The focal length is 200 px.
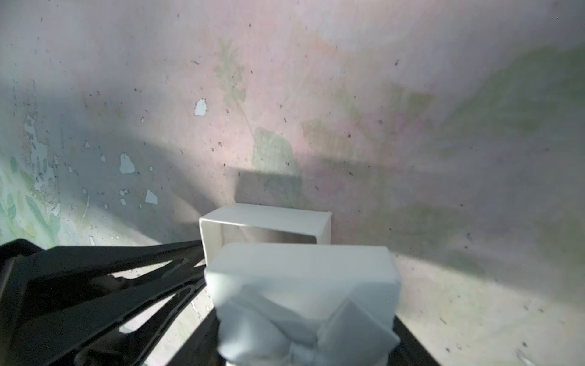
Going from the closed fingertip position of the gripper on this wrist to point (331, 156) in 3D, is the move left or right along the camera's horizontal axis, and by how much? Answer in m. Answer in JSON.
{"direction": "right", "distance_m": 0.020}

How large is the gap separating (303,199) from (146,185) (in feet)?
0.47

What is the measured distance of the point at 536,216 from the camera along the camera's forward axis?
0.09m

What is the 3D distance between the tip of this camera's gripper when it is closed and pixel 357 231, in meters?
0.05

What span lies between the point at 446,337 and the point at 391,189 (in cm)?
8.8

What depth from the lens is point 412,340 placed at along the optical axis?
0.07 m

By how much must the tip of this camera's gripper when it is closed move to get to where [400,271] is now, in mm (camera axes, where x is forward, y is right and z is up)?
(24, 60, 7)

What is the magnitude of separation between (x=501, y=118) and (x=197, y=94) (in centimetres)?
16.6

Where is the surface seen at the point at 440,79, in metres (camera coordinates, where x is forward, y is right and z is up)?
(0.092, 0.065, 0.046)

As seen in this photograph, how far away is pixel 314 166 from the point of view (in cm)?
12.2

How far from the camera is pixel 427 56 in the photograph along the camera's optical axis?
0.09 m

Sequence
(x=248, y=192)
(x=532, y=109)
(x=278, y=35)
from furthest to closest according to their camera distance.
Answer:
(x=248, y=192), (x=278, y=35), (x=532, y=109)

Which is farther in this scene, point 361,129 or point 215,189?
point 215,189

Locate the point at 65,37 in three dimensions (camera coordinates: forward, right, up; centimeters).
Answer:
(17.1, -19.1, 11.8)

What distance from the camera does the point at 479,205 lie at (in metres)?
0.10

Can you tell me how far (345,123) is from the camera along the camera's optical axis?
0.364 feet

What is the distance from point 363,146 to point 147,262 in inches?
5.69

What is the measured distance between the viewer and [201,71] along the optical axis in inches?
5.28

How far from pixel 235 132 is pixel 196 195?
6.1cm

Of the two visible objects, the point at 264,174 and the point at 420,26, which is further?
the point at 264,174

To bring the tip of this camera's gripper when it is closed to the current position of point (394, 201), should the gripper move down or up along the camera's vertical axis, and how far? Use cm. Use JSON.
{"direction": "up", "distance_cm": 4.5}

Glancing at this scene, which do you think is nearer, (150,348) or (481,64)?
(481,64)

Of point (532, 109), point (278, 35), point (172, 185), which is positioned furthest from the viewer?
point (172, 185)

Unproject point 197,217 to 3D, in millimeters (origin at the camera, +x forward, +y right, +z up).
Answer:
(167, -79, -21)

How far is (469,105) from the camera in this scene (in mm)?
90

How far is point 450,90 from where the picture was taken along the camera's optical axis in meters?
0.09

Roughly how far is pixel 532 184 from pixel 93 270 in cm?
21.8
